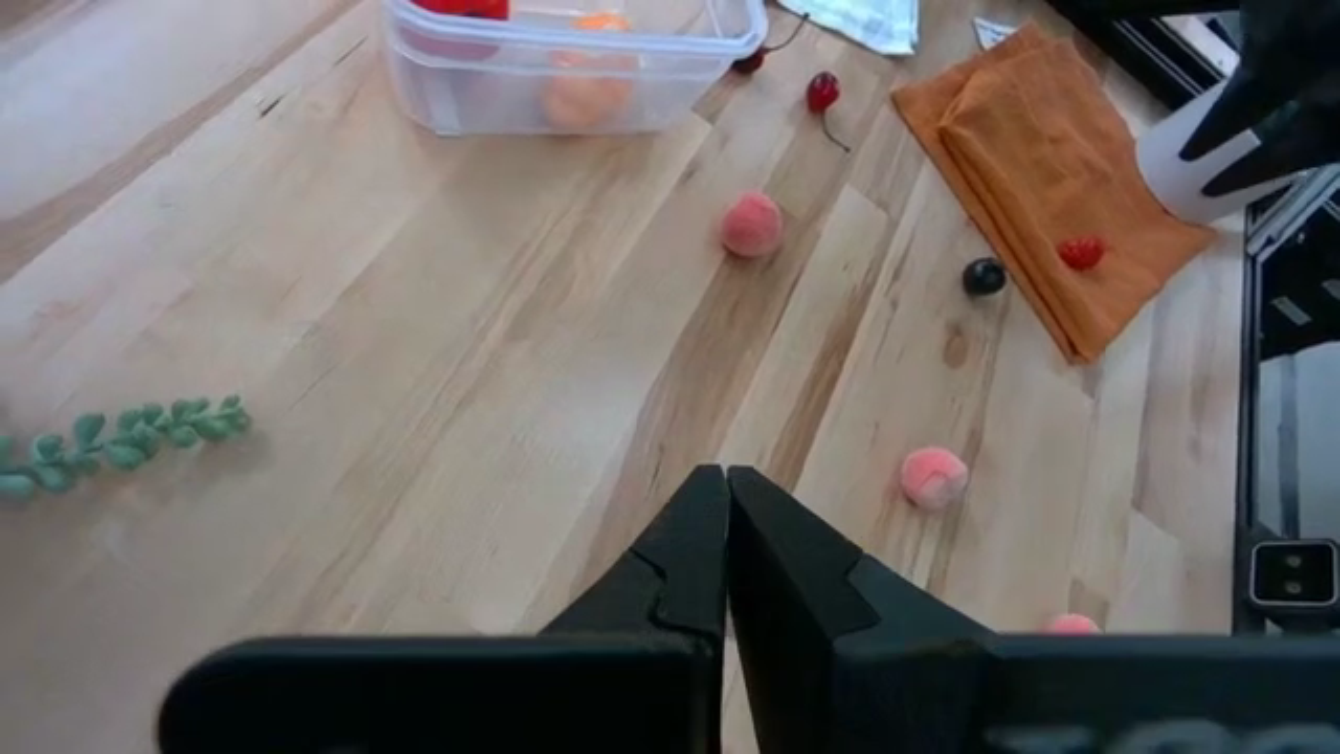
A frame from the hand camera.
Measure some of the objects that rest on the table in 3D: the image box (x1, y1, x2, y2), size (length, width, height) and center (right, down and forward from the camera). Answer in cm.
1. pink fuzzy ball: [898, 448, 969, 511]; [3.0, 2.4, 3.0]; [13.4, 5.4, 35.4] cm
2. pink fuzzy ball: [720, 191, 783, 258]; [3.0, 2.7, 2.7]; [4.2, -7.8, 36.4] cm

